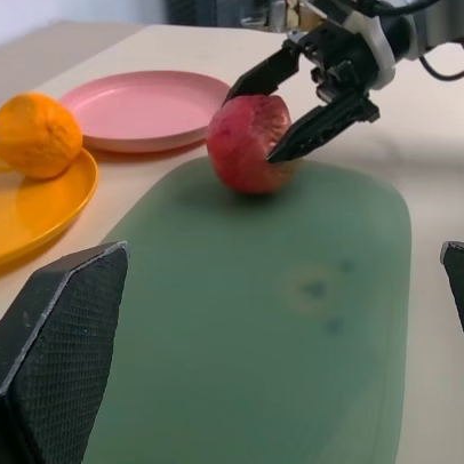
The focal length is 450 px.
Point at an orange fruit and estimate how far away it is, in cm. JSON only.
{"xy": [34, 134], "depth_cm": 35.4}
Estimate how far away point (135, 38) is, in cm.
79.1
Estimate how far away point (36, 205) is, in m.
0.36
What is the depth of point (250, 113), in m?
0.33
